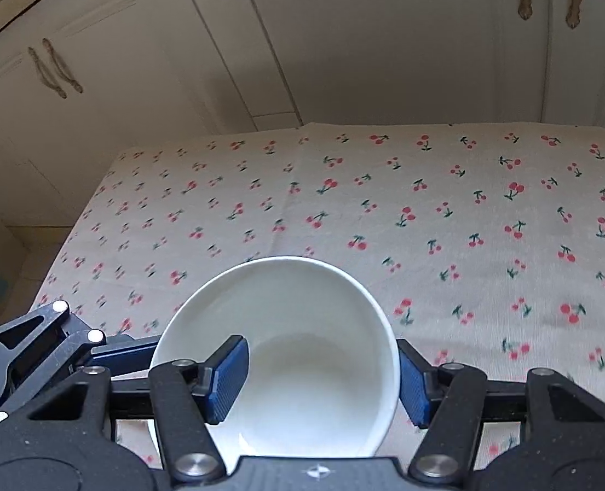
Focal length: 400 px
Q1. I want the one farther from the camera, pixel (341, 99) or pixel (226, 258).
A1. Looking at pixel (341, 99) and pixel (226, 258), the one further back is pixel (341, 99).

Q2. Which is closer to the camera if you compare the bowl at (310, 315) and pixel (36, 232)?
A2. Between the bowl at (310, 315) and pixel (36, 232), the one that comes first in depth is the bowl at (310, 315).

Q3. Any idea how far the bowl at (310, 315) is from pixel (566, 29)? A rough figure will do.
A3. The bowl at (310, 315) and pixel (566, 29) sit about 0.48 metres from each other.

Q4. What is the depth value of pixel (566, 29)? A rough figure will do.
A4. The camera is separated from pixel (566, 29) by 0.37 metres.

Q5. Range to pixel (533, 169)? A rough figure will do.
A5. The estimated depth of pixel (533, 169) from the camera is 0.28 metres.

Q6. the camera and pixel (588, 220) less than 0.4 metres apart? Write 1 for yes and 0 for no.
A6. 1

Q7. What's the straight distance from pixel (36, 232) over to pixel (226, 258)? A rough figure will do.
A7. The estimated distance from pixel (226, 258) to pixel (36, 232) is 1.45 metres.

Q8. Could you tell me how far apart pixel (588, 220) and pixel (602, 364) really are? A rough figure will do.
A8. Measured in 3D, the distance from pixel (588, 220) to pixel (602, 364) is 0.11 metres.

